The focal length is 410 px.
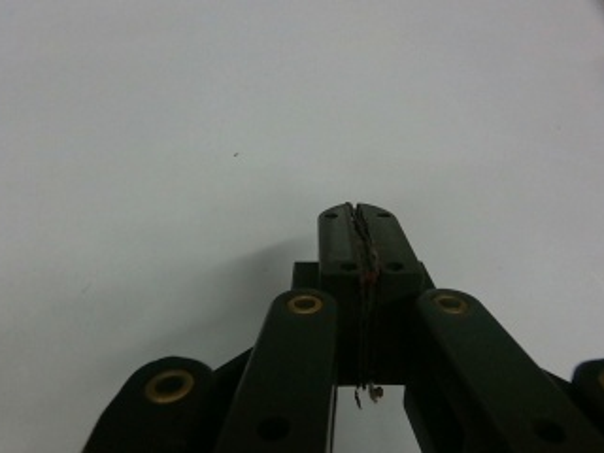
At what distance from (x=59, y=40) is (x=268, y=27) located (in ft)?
0.31

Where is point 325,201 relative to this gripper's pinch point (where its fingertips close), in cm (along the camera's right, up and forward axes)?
(-0.5, 1.1, 3.9)

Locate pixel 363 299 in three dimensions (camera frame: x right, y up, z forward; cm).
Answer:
(1.2, -1.4, 8.0)

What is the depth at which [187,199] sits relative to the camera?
148mm

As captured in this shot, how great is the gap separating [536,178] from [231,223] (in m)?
0.12

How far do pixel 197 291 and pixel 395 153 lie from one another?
0.09 metres

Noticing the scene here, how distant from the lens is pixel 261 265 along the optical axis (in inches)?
5.38

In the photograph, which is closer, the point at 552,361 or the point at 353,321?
the point at 353,321

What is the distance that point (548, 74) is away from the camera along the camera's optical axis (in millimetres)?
192

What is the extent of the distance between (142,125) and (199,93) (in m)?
0.03

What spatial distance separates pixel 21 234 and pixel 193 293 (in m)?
0.06

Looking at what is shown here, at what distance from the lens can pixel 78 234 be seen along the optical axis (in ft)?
0.46

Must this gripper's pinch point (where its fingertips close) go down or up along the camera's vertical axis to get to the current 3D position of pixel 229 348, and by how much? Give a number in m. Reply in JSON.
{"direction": "down", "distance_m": 0.034}

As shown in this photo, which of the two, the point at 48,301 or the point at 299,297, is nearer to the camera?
the point at 299,297

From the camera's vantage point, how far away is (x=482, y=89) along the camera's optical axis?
0.604ft

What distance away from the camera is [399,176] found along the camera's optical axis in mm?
158

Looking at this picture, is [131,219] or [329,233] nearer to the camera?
[329,233]

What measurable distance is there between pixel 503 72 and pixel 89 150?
184 mm

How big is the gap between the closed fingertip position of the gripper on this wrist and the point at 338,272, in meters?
0.03

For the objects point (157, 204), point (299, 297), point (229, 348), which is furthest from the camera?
point (157, 204)

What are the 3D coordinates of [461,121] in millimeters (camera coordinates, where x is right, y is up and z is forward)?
(69, 45, 173)

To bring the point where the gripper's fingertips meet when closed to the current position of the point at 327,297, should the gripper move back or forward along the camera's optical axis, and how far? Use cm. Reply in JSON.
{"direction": "back", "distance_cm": 3.6}

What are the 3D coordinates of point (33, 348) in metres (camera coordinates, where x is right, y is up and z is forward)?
(-0.078, -0.035, 0.120)

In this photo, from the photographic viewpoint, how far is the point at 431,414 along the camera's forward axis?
0.221ft

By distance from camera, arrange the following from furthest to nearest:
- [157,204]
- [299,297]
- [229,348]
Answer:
[157,204] → [229,348] → [299,297]

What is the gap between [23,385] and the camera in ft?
0.38

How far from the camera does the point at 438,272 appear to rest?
13.8 cm
